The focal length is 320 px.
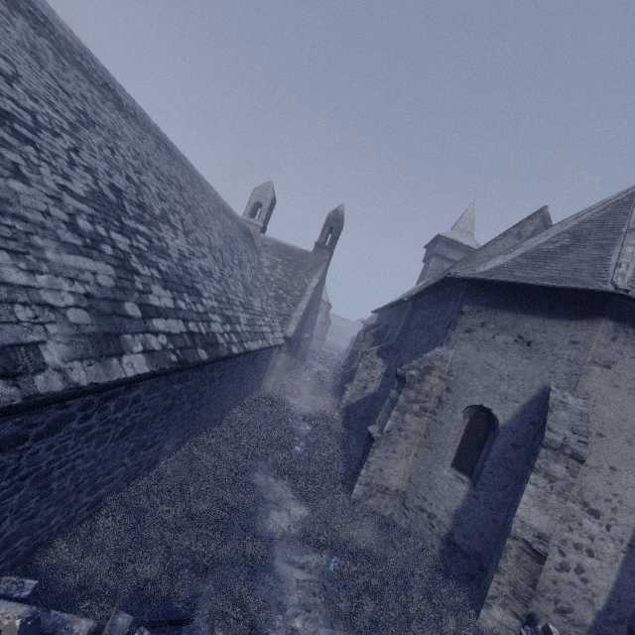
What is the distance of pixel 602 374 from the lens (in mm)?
6750

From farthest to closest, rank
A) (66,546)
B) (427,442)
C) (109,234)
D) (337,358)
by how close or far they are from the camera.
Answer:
(337,358)
(427,442)
(109,234)
(66,546)

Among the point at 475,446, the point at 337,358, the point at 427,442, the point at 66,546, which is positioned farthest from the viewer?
the point at 337,358

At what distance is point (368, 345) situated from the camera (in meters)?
19.8

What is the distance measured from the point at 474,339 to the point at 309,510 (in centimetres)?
625

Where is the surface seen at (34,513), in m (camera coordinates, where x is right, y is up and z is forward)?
(-3.44, -2.38, 3.86)

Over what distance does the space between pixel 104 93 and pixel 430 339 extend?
40.4ft

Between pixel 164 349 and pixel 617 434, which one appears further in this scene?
pixel 617 434

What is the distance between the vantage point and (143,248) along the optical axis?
21.2 feet

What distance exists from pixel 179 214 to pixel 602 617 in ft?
46.4

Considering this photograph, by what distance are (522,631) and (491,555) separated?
1.19 m

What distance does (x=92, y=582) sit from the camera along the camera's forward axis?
4.20 m

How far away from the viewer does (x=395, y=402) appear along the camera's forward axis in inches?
349

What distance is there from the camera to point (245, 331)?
10664 millimetres

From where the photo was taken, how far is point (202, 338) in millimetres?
7180

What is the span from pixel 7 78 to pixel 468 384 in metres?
11.1

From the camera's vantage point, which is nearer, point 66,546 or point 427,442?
point 66,546

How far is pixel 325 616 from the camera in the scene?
523 cm

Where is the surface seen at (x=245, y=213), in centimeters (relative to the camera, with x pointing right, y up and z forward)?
(-540, 779, 2384)

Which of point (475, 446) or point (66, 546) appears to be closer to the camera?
point (66, 546)

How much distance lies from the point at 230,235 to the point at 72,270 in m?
12.0

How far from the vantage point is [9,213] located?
148 inches

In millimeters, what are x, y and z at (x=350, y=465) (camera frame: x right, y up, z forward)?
(1163, -5190, 11109)
